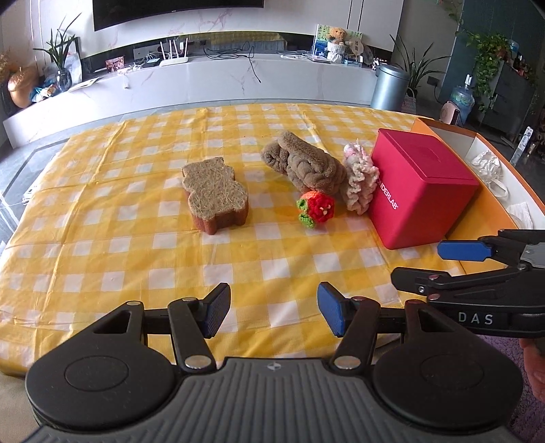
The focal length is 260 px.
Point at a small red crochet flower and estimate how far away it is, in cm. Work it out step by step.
Pixel: (315, 208)
Endpoints: (300, 213), (334, 200)
Apparent size = √((334 - 300)² + (213 - 200)²) = 36 px
Actual size ≈ 4.6 cm
Depth = focal length · actual size / apparent size = 260 · 4.6 / 36 = 33.2 cm
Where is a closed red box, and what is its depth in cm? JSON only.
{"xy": [422, 190], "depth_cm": 24.4}
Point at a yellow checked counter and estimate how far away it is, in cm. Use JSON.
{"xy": [102, 238], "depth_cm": 29.3}
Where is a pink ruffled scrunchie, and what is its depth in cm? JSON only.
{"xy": [360, 183], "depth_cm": 32.5}
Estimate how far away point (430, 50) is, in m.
1.649
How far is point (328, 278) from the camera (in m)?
0.286
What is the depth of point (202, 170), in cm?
34.8
